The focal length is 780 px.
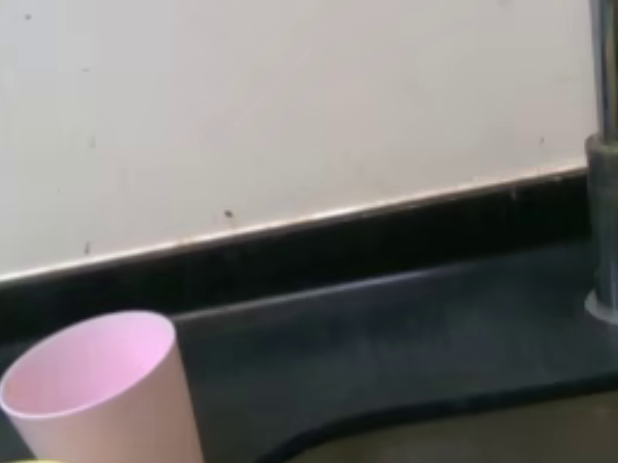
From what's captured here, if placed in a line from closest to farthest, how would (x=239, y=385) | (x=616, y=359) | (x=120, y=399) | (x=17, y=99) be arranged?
(x=120, y=399) < (x=616, y=359) < (x=239, y=385) < (x=17, y=99)

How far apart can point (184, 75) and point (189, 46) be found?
1.7 cm

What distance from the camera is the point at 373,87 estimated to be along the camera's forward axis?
0.47m

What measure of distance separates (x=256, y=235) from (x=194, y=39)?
0.12 metres

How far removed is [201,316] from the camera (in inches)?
20.02

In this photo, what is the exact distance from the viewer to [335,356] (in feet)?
1.41

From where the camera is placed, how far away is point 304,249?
0.49 metres

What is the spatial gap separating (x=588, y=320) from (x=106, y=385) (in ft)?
0.80

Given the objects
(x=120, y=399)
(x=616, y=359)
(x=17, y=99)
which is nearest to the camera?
(x=120, y=399)

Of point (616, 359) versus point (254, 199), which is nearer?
point (616, 359)

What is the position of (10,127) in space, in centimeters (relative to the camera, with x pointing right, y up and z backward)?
(-18.4, 6.3, -48.9)

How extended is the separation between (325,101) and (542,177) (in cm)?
13.8

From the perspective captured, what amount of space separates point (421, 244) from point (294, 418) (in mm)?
149

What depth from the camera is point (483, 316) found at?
42.9 centimetres

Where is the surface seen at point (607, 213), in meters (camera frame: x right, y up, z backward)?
(0.144, 0.008, -0.375)

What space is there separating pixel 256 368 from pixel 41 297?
169mm

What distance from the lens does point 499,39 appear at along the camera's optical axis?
45.1cm

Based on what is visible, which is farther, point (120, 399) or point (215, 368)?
point (215, 368)

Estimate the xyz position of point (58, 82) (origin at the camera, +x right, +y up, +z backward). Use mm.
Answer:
(-150, 89, -478)

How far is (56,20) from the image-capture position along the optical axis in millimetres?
464

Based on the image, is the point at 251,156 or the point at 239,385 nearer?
the point at 239,385

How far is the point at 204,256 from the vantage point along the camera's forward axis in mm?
498

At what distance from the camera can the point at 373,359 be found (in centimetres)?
41.9
